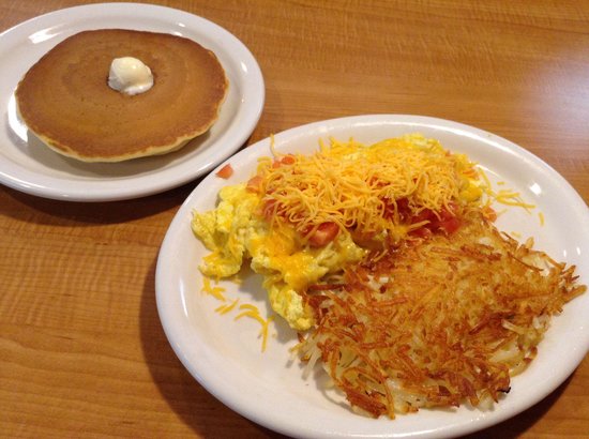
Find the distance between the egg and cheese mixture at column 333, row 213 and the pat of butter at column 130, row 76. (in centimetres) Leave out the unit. 19.8
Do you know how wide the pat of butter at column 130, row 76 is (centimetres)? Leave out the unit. 3.0
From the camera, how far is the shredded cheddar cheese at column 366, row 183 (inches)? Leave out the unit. 18.3
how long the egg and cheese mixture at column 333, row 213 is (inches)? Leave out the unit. 6.6
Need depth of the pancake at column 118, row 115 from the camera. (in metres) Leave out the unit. 0.548
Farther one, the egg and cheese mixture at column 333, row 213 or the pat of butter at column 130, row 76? pat of butter
